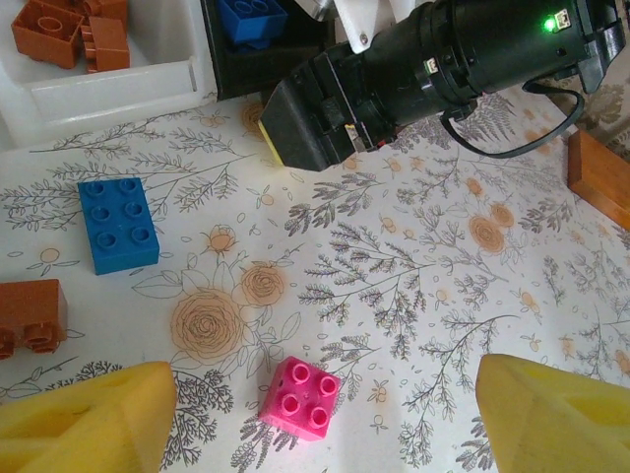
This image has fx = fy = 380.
### The pink brick near x=298, y=406: which way does the dark brown lego near x=33, y=305 have to move to get there, right or left?
Right.

### Toward the pink brick near x=298, y=406, does the blue brick near x=119, y=224 need to move up or down in the image?
Down.

### If you start at the blue brick near x=119, y=224 and move toward the dark brown lego near x=33, y=305 in the picture, do you go down or up?
Down.

### The pink brick near x=298, y=406 is fixed in place; which horizontal direction should the blue brick near x=119, y=224 be shifted to reach it?
Right.

